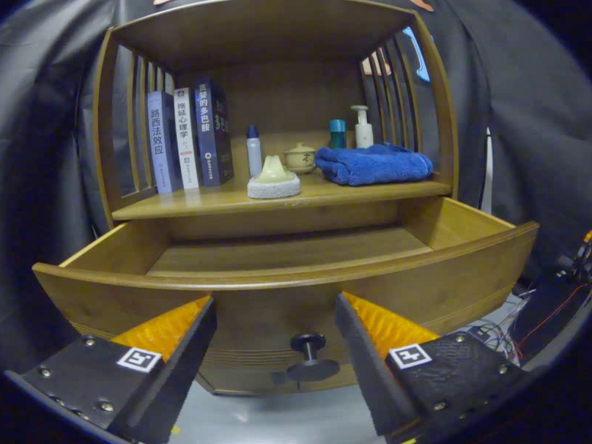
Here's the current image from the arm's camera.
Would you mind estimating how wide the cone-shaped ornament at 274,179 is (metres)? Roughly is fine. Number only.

0.06

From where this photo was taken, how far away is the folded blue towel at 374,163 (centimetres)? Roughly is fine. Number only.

35

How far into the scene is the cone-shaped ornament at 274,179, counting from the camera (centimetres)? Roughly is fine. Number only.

32

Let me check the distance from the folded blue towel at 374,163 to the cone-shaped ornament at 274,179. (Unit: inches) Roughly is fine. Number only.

6

